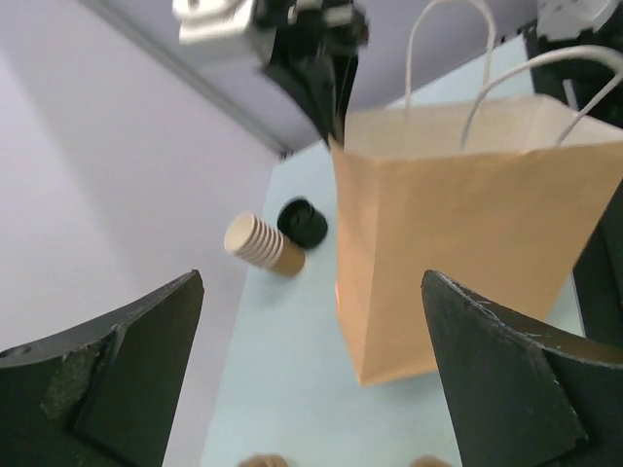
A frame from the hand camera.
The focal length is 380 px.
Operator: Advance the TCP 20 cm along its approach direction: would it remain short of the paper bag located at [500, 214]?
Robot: nope
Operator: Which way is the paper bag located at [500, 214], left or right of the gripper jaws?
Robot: Confirmed: right.
